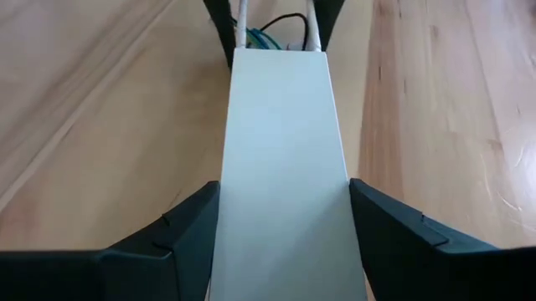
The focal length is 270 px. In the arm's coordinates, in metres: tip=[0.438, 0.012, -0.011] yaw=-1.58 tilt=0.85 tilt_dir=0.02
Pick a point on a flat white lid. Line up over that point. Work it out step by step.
Flat white lid: at (285, 167)
Spot straight below the gripper: (294, 196)
Error right in the image ≈ -0.004 m
Error up in the image ≈ 0.006 m
Image right, in the arm's axes = (cos(yaw), sin(yaw)) = (cos(-1.58), sin(-1.58)) = (-0.009, -1.000)
Image up, in the arm's axes = (-sin(yaw), cos(yaw)) = (1.000, -0.009)
Move = error right × image right + error up × image up = -0.004 × (-0.009, -1.000) + 0.006 × (1.000, -0.009) = (0.006, 0.004) m
New position = tip + move = (0.438, 0.012) + (0.006, 0.004) = (0.444, 0.016) m
Distance to move = √(0.006² + 0.004²) = 0.007 m
Already lined up (within 0.02 m)? 0.007 < 0.02, so yes
